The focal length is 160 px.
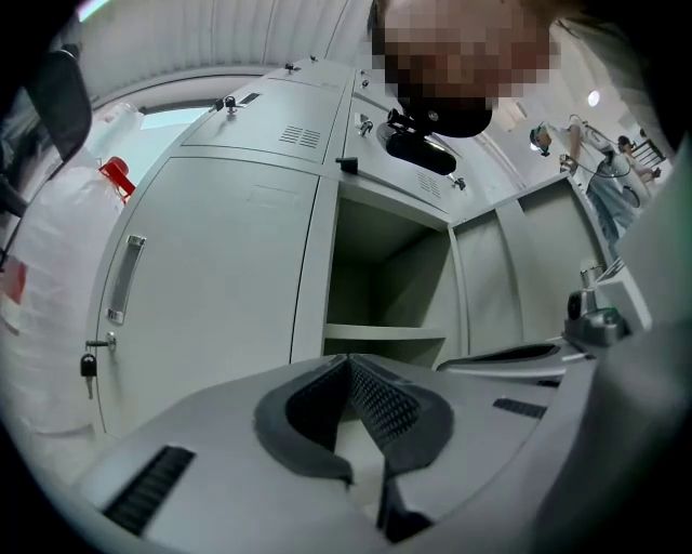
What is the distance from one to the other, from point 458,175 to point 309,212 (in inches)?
21.23

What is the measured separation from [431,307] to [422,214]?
207 millimetres

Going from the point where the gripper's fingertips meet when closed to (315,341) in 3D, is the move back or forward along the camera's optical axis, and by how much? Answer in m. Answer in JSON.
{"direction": "forward", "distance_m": 0.052}

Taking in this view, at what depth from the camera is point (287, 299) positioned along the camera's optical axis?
0.163 meters

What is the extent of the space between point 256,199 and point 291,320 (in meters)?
0.153

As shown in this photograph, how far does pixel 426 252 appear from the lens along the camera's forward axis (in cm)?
38.8

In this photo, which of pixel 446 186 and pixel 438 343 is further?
pixel 446 186

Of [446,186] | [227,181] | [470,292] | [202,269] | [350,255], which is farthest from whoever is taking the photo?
[350,255]

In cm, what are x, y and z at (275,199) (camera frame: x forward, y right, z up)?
(18.6, -9.0, 9.8)

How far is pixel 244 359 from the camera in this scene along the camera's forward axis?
0.437 feet

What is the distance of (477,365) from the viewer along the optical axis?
0.280ft

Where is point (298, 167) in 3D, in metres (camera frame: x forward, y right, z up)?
(0.212, -0.071, 0.164)

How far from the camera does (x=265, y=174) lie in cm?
19.0

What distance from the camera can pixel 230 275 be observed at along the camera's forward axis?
5.83 inches

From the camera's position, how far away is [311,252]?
0.186 m

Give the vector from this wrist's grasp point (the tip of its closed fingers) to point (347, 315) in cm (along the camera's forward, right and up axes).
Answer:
(47.5, -0.4, -8.7)

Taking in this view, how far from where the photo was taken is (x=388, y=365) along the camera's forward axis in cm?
8.5

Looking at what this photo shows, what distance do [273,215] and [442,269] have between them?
34.4 centimetres

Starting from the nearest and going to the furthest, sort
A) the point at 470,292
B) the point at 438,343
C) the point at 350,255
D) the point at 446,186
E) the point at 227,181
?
the point at 227,181
the point at 470,292
the point at 438,343
the point at 446,186
the point at 350,255

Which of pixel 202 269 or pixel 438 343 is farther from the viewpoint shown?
pixel 438 343

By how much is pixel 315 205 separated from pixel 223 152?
6.87 inches

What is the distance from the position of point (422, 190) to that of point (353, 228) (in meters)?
0.181

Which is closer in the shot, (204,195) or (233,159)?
(204,195)

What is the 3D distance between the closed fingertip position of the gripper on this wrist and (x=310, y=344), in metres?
0.069

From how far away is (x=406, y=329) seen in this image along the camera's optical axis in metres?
0.272

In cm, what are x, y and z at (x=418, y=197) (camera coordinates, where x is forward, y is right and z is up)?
(28.7, 14.2, 15.6)

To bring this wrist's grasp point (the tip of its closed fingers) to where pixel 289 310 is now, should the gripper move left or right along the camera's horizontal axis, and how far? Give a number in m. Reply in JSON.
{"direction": "left", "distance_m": 0.067}
